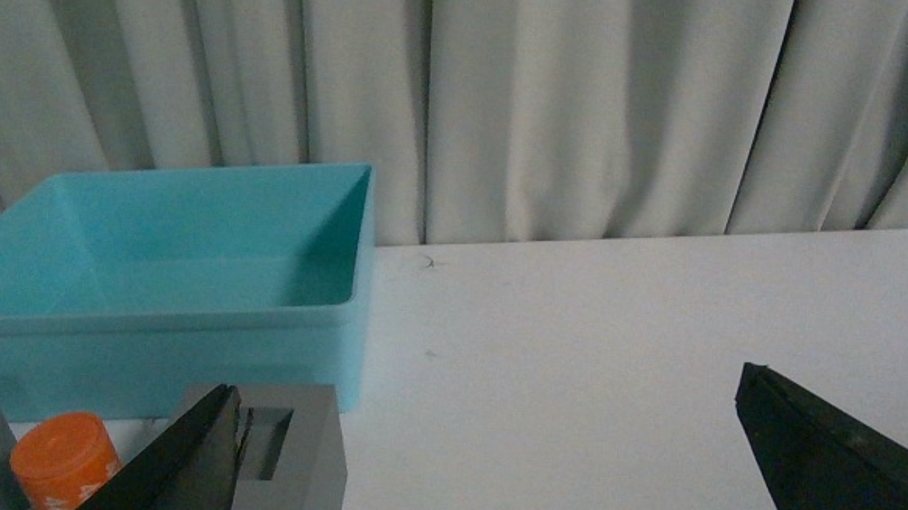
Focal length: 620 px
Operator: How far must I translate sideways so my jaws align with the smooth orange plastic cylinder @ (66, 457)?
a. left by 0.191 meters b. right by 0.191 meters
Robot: a. left by 0.191 meters
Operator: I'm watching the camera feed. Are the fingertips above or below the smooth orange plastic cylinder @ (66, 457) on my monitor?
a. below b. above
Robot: b. above
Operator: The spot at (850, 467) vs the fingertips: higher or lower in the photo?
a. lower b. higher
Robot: a. lower
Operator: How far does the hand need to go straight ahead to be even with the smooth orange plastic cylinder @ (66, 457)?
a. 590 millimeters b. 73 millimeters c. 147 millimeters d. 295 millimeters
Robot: c. 147 millimeters
